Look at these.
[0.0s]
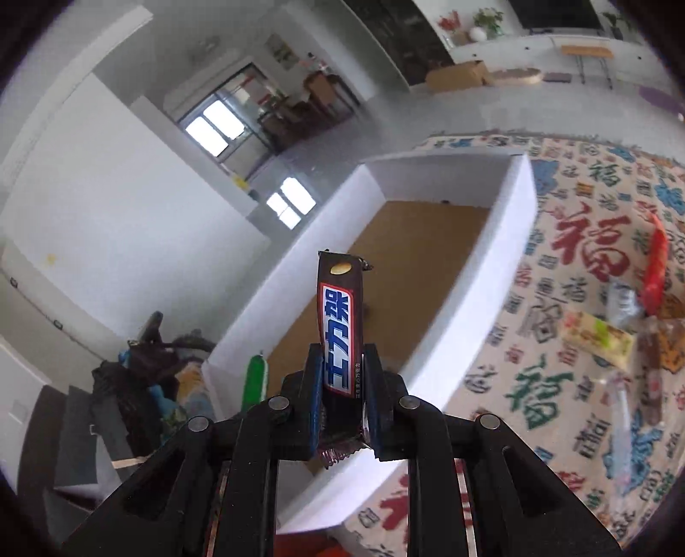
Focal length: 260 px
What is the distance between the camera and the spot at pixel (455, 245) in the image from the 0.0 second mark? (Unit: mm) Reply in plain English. Roughly 350mm from the viewpoint.
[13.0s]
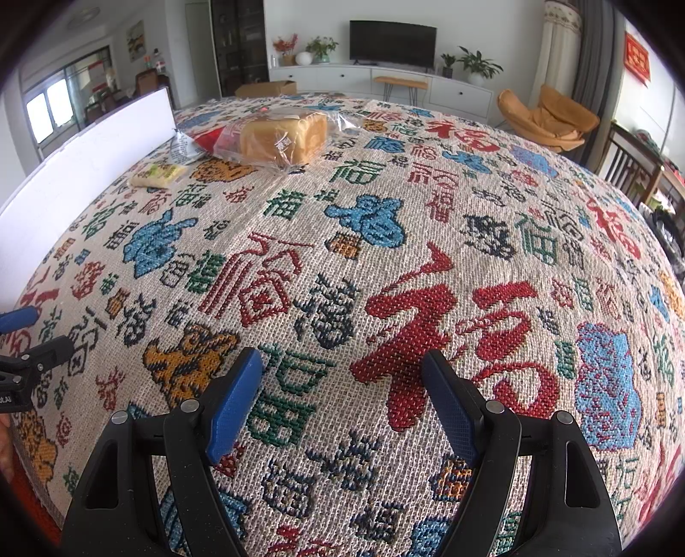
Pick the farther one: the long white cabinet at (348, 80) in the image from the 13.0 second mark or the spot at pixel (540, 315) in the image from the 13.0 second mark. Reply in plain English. The long white cabinet at (348, 80) in the image from the 13.0 second mark is farther.
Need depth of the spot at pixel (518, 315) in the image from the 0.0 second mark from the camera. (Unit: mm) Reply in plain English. About 247mm.
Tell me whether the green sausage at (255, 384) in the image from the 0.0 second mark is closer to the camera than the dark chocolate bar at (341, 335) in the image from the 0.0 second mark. No.
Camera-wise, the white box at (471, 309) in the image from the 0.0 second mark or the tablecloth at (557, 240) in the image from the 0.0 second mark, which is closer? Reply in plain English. It's the white box.
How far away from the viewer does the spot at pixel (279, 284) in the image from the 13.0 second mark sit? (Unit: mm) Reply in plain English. Roughly 147mm from the viewpoint.
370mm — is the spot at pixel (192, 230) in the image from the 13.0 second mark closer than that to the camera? Yes.
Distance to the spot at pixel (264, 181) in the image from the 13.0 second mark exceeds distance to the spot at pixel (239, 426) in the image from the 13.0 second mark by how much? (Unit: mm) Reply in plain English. The spot at pixel (264, 181) in the image from the 13.0 second mark is 145mm farther back.
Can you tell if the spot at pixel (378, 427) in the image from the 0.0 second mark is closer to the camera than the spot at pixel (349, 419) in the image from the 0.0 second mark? Yes.
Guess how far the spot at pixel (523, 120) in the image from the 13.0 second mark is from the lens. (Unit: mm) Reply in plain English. The camera is 1120mm from the spot at pixel (523, 120) in the image from the 13.0 second mark.
